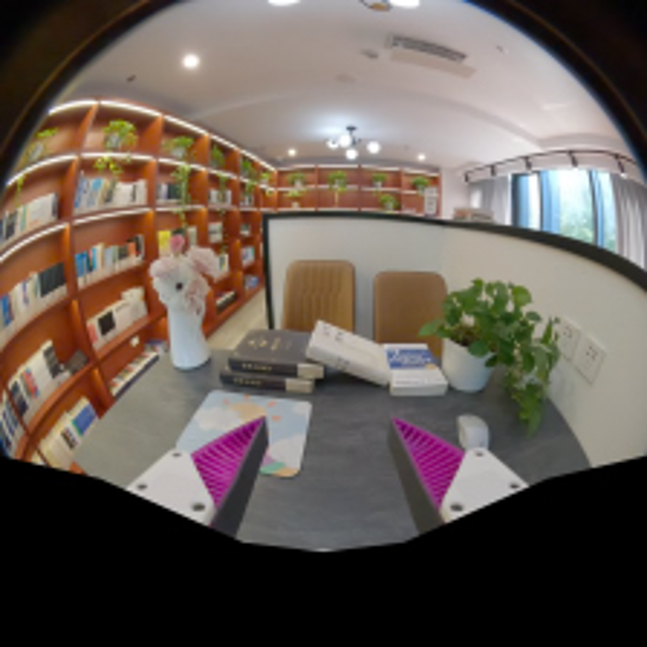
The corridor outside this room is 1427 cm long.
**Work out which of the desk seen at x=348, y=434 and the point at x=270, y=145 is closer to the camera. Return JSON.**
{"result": "desk seen at x=348, y=434"}

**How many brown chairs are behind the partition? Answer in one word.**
Two

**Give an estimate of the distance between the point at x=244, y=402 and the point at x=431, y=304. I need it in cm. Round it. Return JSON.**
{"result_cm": 101}

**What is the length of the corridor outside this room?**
The corridor outside this room is 1427 cm long.

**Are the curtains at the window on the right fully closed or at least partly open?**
The curtains are at least partly open, letting daylight through.

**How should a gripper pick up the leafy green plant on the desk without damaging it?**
Grip it gently by its pot and keep it upright, avoiding the leaves.

